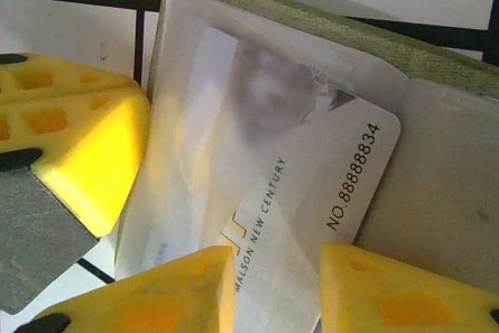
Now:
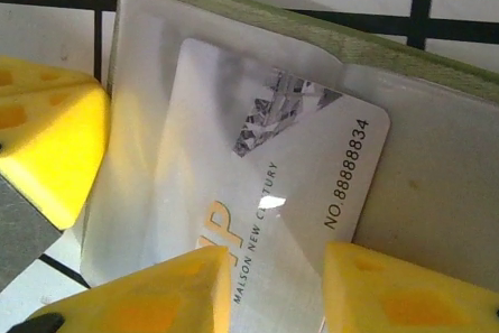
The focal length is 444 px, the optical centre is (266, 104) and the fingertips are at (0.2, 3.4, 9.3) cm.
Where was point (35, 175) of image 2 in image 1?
[74, 182]
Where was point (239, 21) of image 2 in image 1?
[294, 28]
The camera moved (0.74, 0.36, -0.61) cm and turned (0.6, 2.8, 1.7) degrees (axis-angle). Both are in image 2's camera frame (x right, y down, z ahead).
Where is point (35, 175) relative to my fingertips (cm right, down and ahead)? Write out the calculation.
In image 1: (74, 182)
Lens distortion: small
Without the rotation = (74, 182) rotated by (-0.6, -2.8, -1.7) degrees = (50, 195)
Parallax in y = 195 - 175 = 20 px
Pixels from centre = 195 - 104 = 91 px
Depth = (focal length * move down - pixels from centre * move ahead) / parallax = (444 * 0.36 - 91 * (-0.61)) / 20 = (159.84 - (-55.51)) / 20 = 215.35 / 20 = 10.8 cm
Right of the camera = (x - centre x) * depth / focal length = (35 - 266) * 10.8 / 444 = -5.6 cm
Down from the camera = (y - centre y) * depth / focal length = (175 - 104) * 10.8 / 444 = 1.7 cm
From the fingertips = (right, down, depth) - fingertips = (-5.6, 1.7, 10.8) - (0.2, 3.4, 9.3) = (-5.8, -1.7, 1.5) cm
Between the fingers? no
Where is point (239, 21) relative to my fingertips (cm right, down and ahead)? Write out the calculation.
In image 1: (294, 28)
Lens distortion: small
Without the rotation = (294, 28) rotated by (-0.6, -2.8, -1.7) degrees = (270, 32)
Parallax in x = 270 - 239 = 31 px
Pixels from centre = 270 - 266 = 4 px
Depth = (focal length * move right - pixels from centre * move ahead) / parallax = (444 * 0.74 - 4 * (-0.61)) / 31 = (328.56 - (-2.44)) / 31 = 331 / 31 = 10.7 cm
Right of the camera = (x - centre x) * depth / focal length = (239 - 266) * 10.7 / 444 = -0.7 cm
Down from the camera = (y - centre y) * depth / focal length = (21 - 104) * 10.7 / 444 = -2.0 cm
From the fingertips = (right, down, depth) - fingertips = (-0.7, -2.0, 10.7) - (0.2, 3.4, 9.3) = (-0.9, -5.4, 1.4) cm
Between the fingers? no
